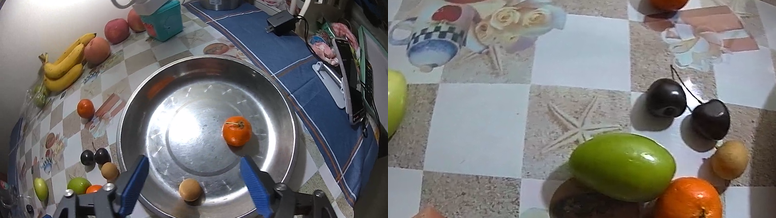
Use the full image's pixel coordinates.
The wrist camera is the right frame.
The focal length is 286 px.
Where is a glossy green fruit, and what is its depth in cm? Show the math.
Location: (622, 166)
Edge pixels: (576, 147), (668, 182)
Apparent size = √((668 - 576)² + (182 - 147)²) = 98 px
True size ≈ 5.2 cm
Distance from the camera = focal length · true size / apparent size = 286 · 5.2 / 98 = 15.2 cm
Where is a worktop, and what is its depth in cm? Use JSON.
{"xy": [485, 110], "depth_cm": 17.6}
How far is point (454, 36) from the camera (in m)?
0.187
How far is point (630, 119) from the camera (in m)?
0.183
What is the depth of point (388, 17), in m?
0.188
